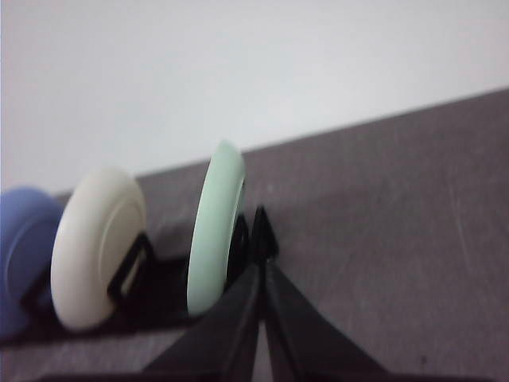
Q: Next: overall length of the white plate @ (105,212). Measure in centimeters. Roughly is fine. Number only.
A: 18
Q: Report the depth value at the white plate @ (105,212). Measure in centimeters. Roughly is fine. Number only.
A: 39
